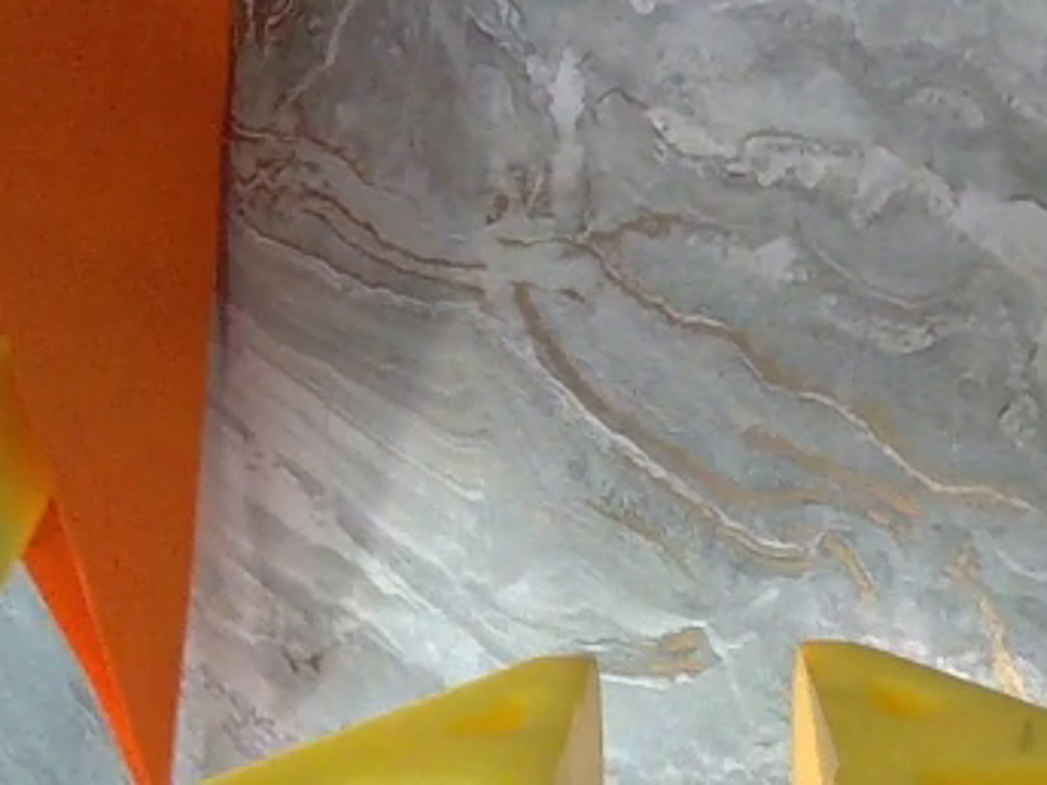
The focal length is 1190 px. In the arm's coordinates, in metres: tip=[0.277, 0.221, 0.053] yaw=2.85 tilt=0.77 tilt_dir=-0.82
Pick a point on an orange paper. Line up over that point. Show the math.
Orange paper: at (35, 193)
Where the gripper would land: (937, 571)
Error right in the picture ≈ -0.129 m
Error up in the picture ≈ 0.040 m
Picture right, in the arm's axes = (cos(yaw), sin(yaw)) = (cos(2.85), sin(2.85)) = (-0.958, 0.287)
Picture up, in the arm's axes = (-sin(yaw), cos(yaw)) = (-0.287, -0.958)
Move = error right × picture right + error up × picture up = -0.129 × (-0.958, 0.287) + 0.040 × (-0.287, -0.958) = (0.112, -0.075) m
Goal = tip + move = (0.277, 0.221) + (0.112, -0.075) = (0.389, 0.146) m
Length of the move = √(0.112² + (-0.075)²) = 0.135 m
Lined up before the move (within 0.02 m)? 0.135 ≥ 0.02, so no
